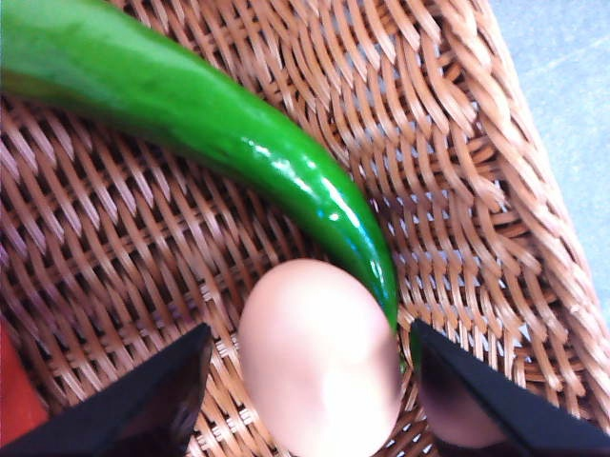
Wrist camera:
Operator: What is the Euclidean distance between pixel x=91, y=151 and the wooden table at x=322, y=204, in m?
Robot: I don't see a wooden table.
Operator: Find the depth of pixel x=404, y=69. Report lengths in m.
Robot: 0.113 m
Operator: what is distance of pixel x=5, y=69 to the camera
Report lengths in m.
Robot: 0.095 m
